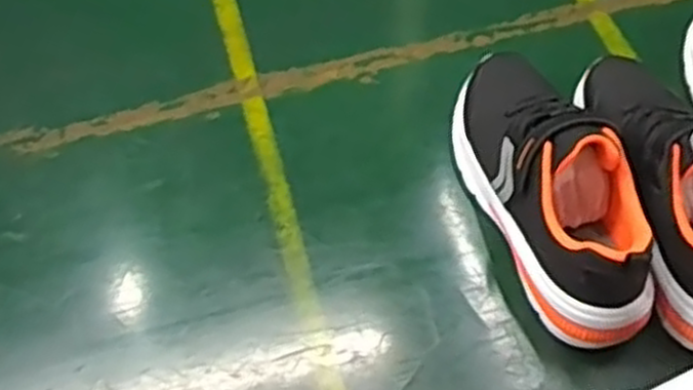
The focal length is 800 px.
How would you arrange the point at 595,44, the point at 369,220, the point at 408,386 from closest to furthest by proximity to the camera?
the point at 408,386
the point at 369,220
the point at 595,44

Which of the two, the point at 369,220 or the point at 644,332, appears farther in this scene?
the point at 369,220

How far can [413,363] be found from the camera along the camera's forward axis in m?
0.601

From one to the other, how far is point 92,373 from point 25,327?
6.9cm

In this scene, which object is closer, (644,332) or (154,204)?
(644,332)

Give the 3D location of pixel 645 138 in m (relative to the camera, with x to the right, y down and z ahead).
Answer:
(0.221, -0.043, 0.599)

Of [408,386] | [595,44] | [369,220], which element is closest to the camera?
[408,386]

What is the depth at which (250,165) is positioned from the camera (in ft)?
2.276

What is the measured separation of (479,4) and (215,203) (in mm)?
645

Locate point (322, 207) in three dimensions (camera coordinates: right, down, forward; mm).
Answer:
(-21, 10, 676)

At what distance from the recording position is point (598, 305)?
1.832ft

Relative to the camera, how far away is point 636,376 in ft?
1.960

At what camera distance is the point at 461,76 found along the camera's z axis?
72.2 cm

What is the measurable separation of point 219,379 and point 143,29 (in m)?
0.554

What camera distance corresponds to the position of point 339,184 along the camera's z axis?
0.689 m

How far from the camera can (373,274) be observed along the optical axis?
643mm

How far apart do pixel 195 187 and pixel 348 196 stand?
13.2 centimetres

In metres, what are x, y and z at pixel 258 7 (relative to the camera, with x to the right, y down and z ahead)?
(-0.128, -0.271, 1.129)

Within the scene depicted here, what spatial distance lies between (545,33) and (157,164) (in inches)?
15.34

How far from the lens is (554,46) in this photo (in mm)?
760

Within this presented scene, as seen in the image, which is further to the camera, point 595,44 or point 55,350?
point 595,44

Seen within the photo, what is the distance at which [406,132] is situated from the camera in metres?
0.708

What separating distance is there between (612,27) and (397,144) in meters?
0.255
